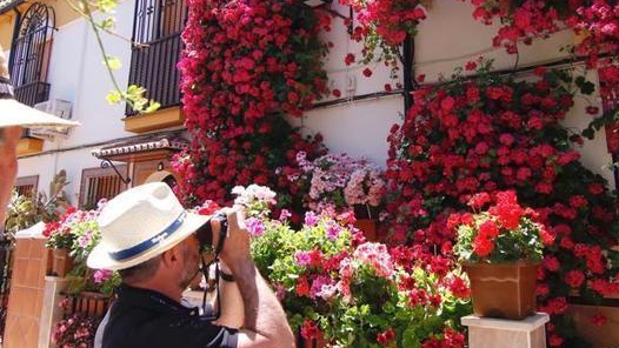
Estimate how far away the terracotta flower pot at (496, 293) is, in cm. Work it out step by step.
Endpoints: (462, 266), (538, 266)
True size: about 38.0 cm
Size in pixels = 538 - 462 = 76 px
Focal length: about 540 px
Depth = focal length * true size / size in pixels = 540 * 38.0 / 76 = 270.0 cm
